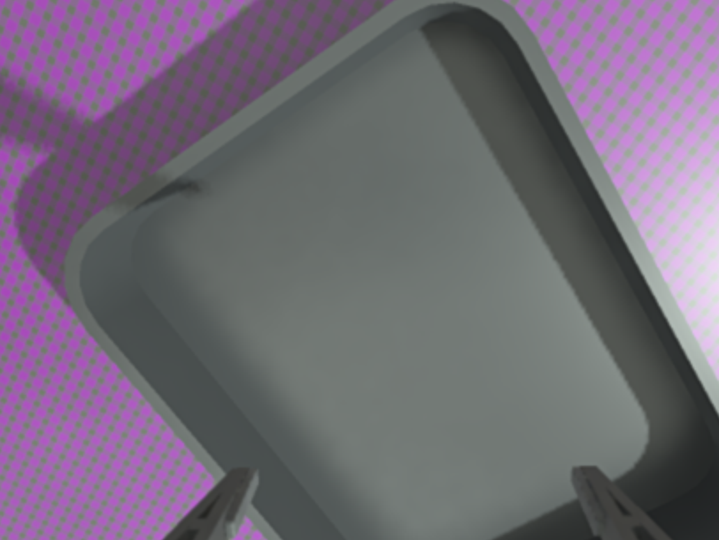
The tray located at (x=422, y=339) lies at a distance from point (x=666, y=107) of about 16.5cm.
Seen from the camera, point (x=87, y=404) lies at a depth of 32.6cm.
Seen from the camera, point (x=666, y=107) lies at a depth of 24.2cm.
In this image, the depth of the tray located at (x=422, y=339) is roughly 28.7cm.
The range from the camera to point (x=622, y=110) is 24.6cm.
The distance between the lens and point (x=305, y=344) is 29.6cm.
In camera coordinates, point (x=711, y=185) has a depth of 24.9cm.
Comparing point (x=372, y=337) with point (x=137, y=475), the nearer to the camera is point (x=372, y=337).
